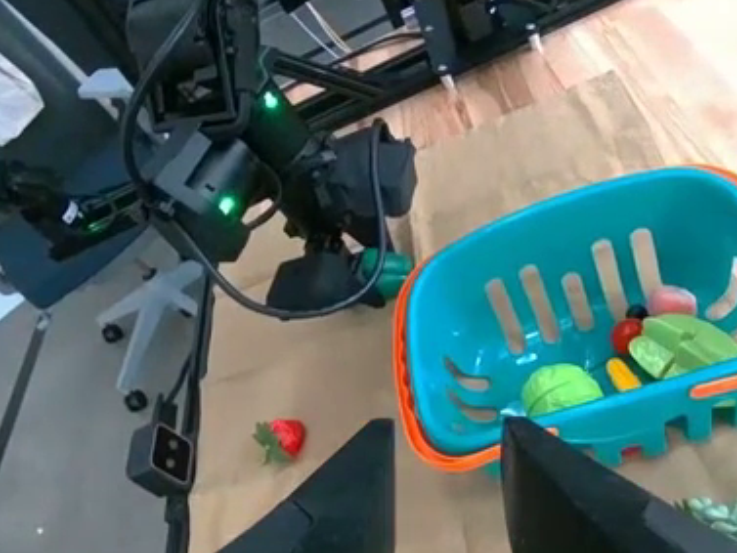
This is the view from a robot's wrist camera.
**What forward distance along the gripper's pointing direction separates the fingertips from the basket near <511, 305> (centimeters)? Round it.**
36 centimeters.

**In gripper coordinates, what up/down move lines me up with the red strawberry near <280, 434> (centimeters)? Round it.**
Down by 20 centimeters.

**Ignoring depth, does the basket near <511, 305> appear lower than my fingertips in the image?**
No.

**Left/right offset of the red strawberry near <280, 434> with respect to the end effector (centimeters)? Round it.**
Left by 10 centimeters.

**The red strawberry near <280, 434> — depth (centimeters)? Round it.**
50 centimeters.

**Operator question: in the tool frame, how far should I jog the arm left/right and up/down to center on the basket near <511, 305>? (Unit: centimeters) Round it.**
Right by 7 centimeters; down by 9 centimeters.

